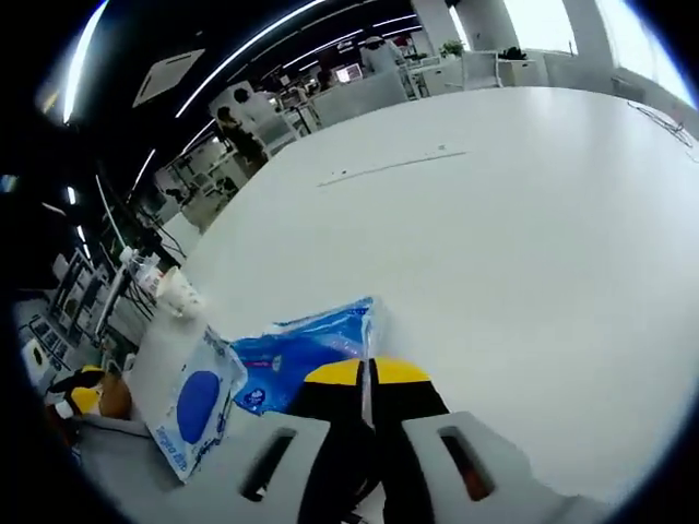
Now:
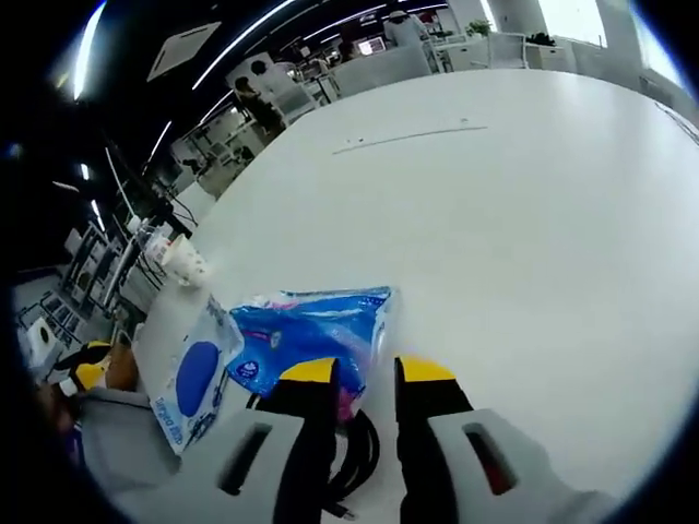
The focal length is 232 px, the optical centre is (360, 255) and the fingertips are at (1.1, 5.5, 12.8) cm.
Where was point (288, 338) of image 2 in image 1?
[289, 359]
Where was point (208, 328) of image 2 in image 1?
[207, 357]
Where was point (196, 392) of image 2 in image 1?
[198, 419]
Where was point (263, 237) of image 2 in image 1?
[254, 270]
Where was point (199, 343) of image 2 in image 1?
[199, 372]
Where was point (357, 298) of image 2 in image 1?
[345, 312]
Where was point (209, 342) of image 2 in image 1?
[209, 371]
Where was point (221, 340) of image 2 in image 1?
[220, 368]
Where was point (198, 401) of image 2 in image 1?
[201, 428]
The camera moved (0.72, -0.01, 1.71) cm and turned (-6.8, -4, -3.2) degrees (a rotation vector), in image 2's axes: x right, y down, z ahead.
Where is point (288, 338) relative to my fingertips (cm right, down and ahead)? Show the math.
In image 1: (289, 359)
Lens distortion: too large to triangulate
Depth by eye ≈ 14.2 cm
Right of the camera ≈ -4.8 cm
Down from the camera ≈ 5.6 cm
From the fingertips = (right, down, depth) - fingertips = (-4.8, 5.6, 14.2) - (1.1, 5.5, 12.8) = (-5.9, 0.1, 1.4) cm
Would the fingertips close on that exact spot? no
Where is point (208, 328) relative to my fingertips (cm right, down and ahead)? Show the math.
In image 1: (207, 357)
Lens distortion: too large to triangulate
Depth by eye ≈ 24.2 cm
Right of the camera ≈ -19.8 cm
Down from the camera ≈ 9.4 cm
From the fingertips = (right, down, depth) - fingertips = (-19.8, 9.4, 24.2) - (1.1, 5.5, 12.8) = (-20.9, 3.9, 11.4) cm
Would the fingertips close on that exact spot? no
